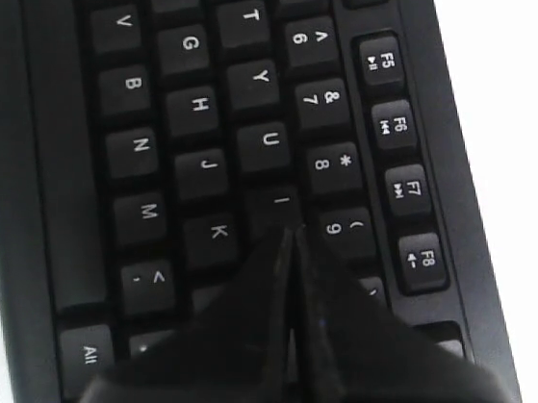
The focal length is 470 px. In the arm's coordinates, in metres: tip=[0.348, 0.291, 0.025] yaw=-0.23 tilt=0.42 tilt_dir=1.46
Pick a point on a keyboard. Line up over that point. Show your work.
Keyboard: pixel (231, 90)
Going straight down, the gripper lands at: (293, 279)
Error right in the image ≈ -0.019 m
Error up in the image ≈ 0.053 m
Image right, in the arm's axes = (cos(yaw), sin(yaw)) = (cos(-0.23), sin(-0.23)) = (0.974, -0.228)
Image up, in the arm's axes = (-sin(yaw), cos(yaw)) = (0.228, 0.974)
Move = error right × image right + error up × image up = -0.019 × (0.974, -0.228) + 0.053 × (0.228, 0.974) = (-0.006, 0.056) m
New position = tip + move = (0.348, 0.291) + (-0.006, 0.056) = (0.342, 0.347) m
Length of the move = √((-0.006)² + 0.056²) = 0.056 m
Lined up before moving (within 0.02 m)? 0.056 ≥ 0.02, so no
